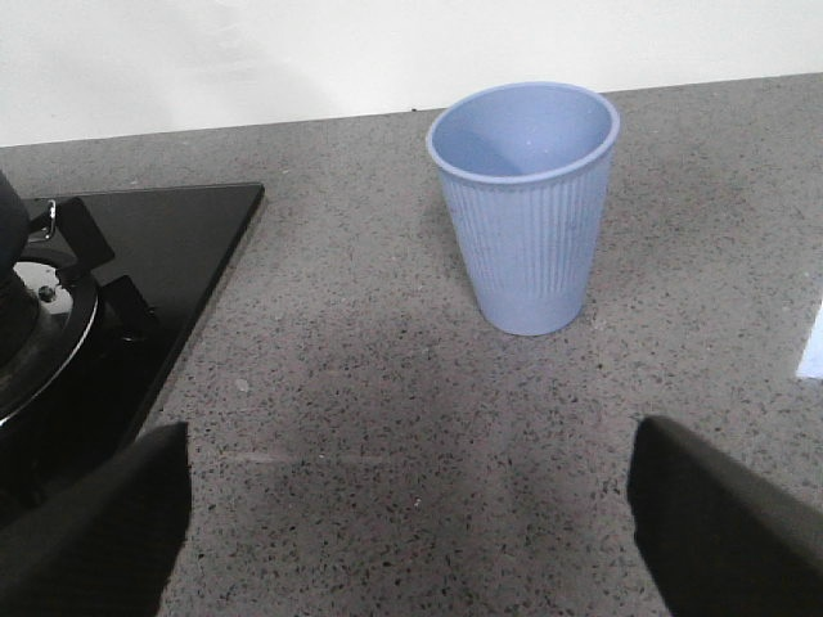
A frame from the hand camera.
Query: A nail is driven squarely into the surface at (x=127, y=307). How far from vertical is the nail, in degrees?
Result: 1 degree.
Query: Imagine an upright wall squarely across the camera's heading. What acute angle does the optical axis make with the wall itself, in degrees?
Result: 46 degrees.
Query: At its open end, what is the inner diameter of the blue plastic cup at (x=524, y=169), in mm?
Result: 76 mm.
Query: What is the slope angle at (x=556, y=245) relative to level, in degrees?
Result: 81 degrees.
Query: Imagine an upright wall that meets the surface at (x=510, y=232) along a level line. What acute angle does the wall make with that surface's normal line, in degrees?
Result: 84 degrees.
